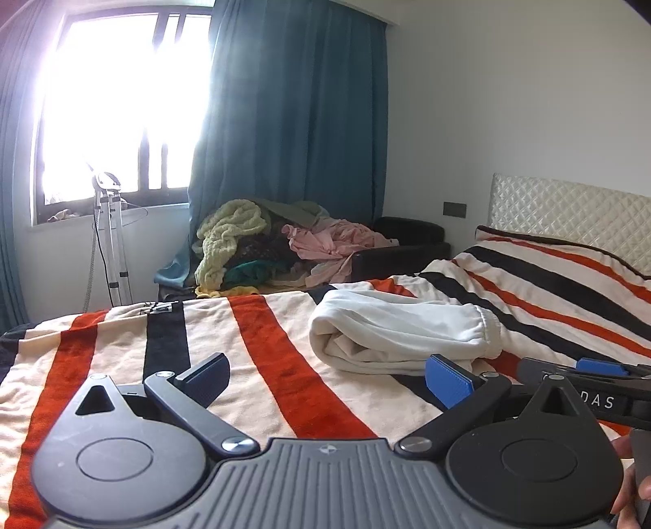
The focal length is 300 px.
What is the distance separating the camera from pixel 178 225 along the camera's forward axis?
1647 millimetres

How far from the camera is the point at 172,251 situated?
1.64 metres

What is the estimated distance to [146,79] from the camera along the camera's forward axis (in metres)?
1.38

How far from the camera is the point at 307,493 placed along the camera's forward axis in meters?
0.05

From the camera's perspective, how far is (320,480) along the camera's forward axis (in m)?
0.05

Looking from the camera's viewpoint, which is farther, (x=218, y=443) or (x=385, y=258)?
(x=385, y=258)

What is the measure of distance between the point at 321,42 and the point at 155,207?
1632mm

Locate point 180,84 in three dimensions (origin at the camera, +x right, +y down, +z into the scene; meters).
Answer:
(-0.970, -1.300, 1.493)

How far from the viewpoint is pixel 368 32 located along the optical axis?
180.4 centimetres

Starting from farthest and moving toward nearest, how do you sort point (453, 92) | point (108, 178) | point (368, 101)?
point (368, 101) > point (453, 92) > point (108, 178)

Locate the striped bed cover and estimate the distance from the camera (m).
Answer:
(265,354), 0.568 m

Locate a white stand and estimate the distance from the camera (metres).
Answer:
(110,236), 1.320 metres

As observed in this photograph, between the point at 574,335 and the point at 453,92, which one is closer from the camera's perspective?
the point at 574,335

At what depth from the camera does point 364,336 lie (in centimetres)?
52.1

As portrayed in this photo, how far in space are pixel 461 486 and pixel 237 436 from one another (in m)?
0.05

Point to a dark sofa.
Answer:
(407, 240)

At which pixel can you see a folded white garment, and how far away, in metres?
(401, 330), 0.569 metres

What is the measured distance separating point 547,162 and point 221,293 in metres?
1.71

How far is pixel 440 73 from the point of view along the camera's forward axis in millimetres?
1541

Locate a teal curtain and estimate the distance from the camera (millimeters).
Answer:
(293, 114), 1770 millimeters

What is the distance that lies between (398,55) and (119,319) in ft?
7.95

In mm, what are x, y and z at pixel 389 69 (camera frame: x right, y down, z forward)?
(470, -1672, 1921)
